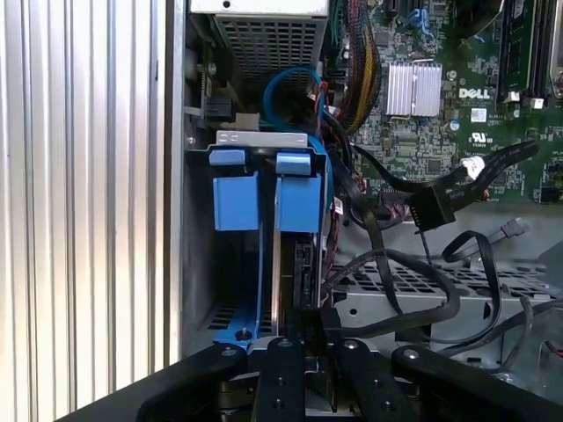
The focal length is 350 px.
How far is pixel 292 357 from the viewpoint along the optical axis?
0.343 feet

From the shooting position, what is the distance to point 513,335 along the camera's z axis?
215mm

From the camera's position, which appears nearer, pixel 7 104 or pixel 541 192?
pixel 541 192

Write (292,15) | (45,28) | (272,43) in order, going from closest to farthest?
(292,15) < (272,43) < (45,28)

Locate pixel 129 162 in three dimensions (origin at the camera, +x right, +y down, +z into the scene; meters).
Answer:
(-0.144, -0.050, 0.327)

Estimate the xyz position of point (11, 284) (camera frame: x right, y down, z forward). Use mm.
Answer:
(-265, 68, 337)

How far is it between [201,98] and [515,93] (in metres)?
0.25

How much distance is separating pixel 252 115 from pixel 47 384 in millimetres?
340

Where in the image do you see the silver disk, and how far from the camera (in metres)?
[296,265], 0.177 metres

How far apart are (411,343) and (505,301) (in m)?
0.07

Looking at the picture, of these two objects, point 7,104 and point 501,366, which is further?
point 7,104

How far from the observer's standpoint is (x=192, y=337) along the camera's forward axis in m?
0.20

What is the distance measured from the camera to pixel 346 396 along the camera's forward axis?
0.330ft

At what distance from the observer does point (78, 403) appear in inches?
13.55

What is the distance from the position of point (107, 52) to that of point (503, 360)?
40.3cm

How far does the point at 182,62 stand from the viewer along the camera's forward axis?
15.5cm

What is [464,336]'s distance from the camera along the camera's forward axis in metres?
0.23

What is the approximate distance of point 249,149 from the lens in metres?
0.17
